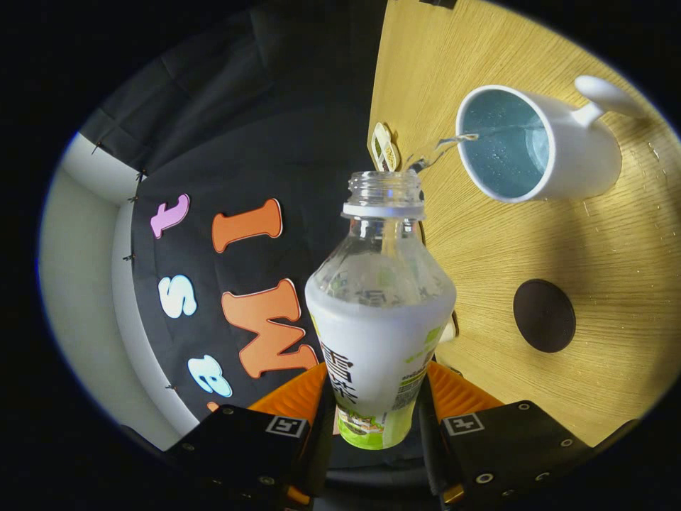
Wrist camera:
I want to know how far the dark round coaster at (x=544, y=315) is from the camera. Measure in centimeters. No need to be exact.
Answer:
22
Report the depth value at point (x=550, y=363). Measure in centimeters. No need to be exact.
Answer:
20
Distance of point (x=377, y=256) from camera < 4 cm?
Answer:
No.
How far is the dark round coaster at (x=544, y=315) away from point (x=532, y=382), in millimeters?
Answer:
166
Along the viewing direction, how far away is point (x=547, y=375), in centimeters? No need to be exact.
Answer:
20
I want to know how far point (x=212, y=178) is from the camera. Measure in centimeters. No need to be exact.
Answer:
90
